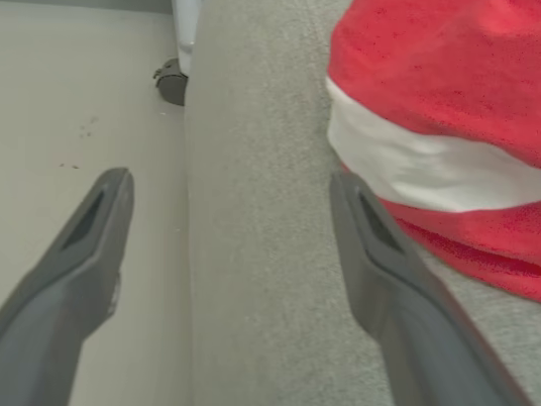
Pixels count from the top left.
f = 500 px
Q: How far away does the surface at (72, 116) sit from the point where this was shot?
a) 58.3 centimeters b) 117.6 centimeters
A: a
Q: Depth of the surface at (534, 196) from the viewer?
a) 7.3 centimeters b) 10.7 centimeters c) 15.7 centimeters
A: c
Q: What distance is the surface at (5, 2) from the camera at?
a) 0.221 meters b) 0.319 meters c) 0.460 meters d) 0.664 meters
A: d
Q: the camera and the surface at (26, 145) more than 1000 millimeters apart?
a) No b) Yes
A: a
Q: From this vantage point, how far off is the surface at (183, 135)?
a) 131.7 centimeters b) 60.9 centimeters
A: b
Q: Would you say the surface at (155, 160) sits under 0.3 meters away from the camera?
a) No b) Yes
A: a
